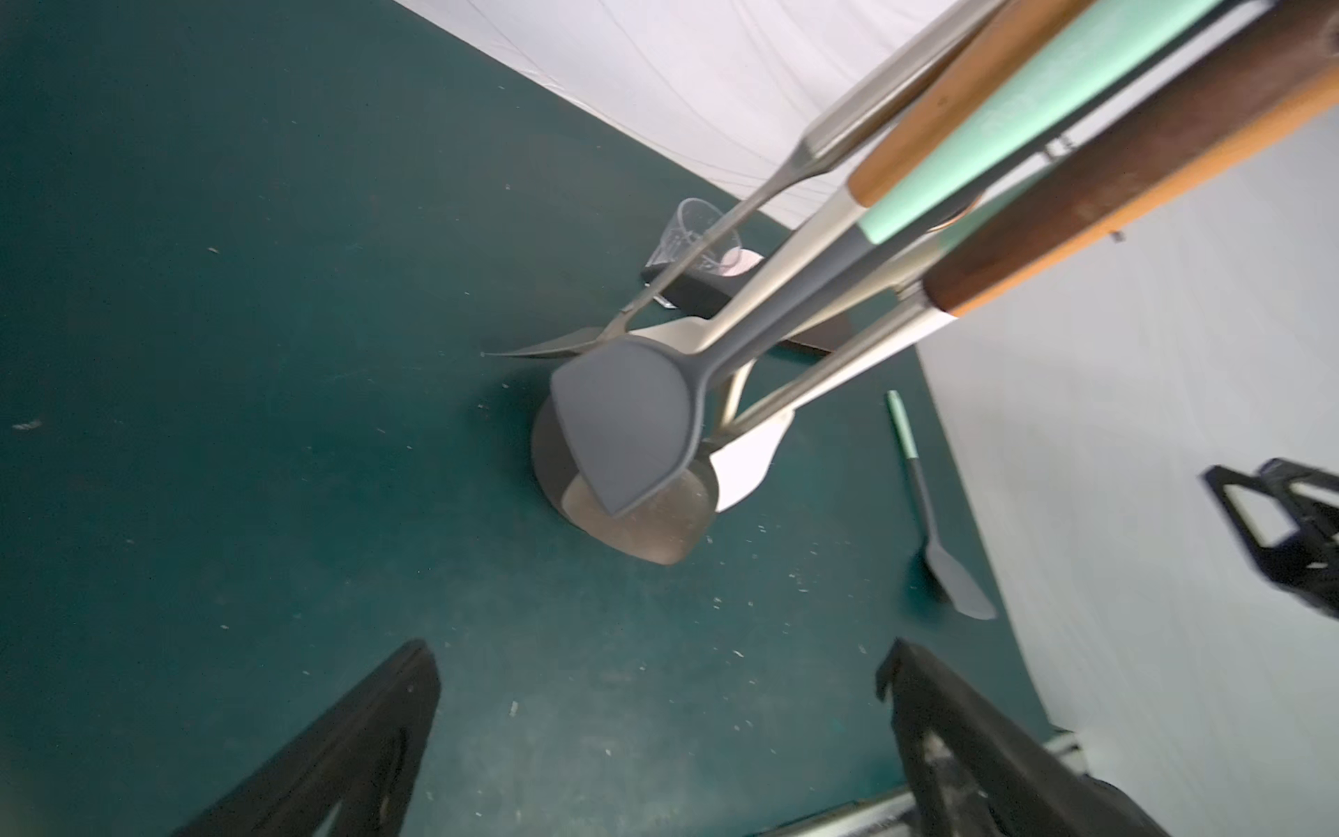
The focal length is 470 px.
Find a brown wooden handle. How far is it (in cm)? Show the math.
Location: (1206, 106)
Endpoints: (1116, 122), (1157, 184)
Span in the image = √((1157 - 1116)² + (184 - 122)²) = 74 px
Real span ≈ 1.9 cm
Distance = focal length × real span / span in the image = 470 × 1.9 / 74 = 12.1 cm
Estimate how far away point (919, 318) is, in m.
0.18
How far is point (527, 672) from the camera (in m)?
0.32
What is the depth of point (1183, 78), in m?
0.12
